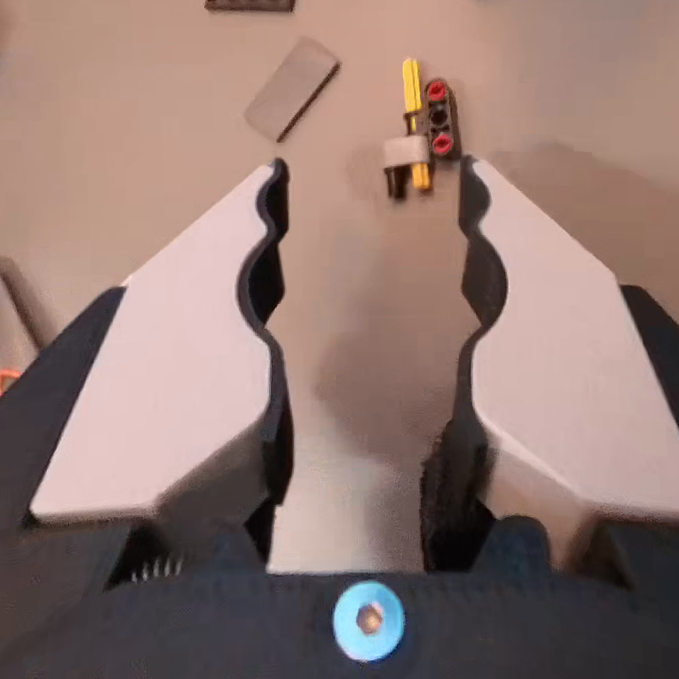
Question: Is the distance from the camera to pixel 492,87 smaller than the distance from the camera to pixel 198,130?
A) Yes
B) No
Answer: A

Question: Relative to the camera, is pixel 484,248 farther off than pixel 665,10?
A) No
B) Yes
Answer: A

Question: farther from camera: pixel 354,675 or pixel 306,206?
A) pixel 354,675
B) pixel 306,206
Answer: B

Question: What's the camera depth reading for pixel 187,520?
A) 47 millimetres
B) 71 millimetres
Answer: B

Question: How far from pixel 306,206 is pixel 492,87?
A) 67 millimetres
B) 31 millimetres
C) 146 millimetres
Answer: A

